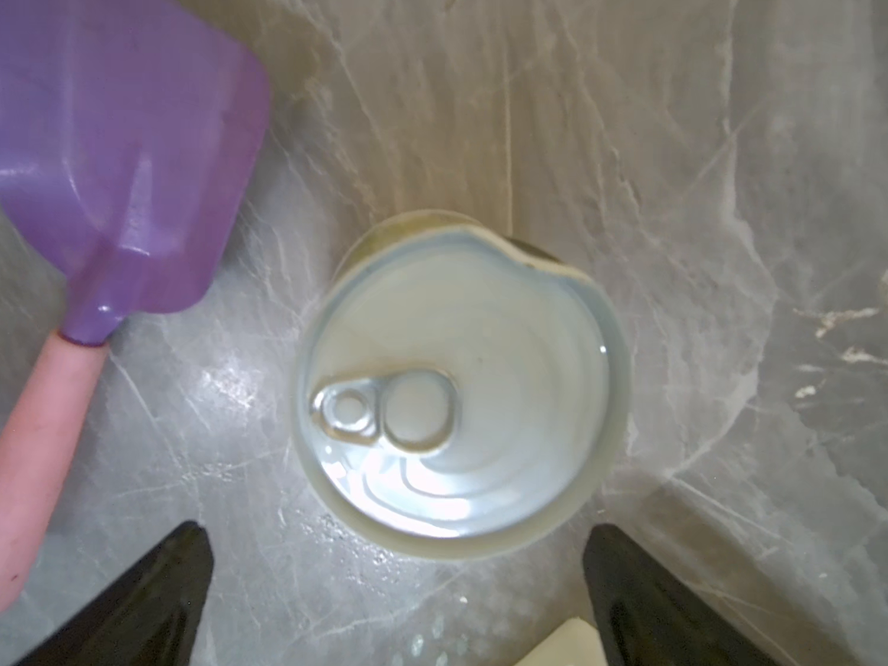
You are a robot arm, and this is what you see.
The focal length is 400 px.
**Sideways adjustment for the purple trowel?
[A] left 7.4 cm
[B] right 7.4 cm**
A

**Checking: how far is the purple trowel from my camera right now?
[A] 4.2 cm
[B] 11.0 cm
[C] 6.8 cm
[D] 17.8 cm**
B

